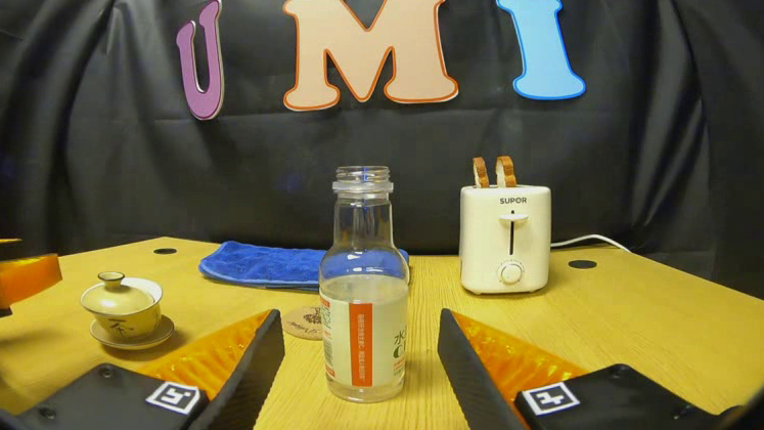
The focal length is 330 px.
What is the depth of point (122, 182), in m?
0.80
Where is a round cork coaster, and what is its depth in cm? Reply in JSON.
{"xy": [301, 320], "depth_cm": 32.8}
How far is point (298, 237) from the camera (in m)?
0.69
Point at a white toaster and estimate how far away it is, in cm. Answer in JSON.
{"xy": [505, 223], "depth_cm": 37.6}
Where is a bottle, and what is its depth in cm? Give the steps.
Location: (364, 266)
Edge pixels: (319, 284), (407, 284)
Apparent size = 407 − 319 = 88 px
Real size ≈ 5.5 cm
Distance = focal length × real size / apparent size = 330 × 5.5 / 88 = 20.6 cm
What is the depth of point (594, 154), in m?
0.55
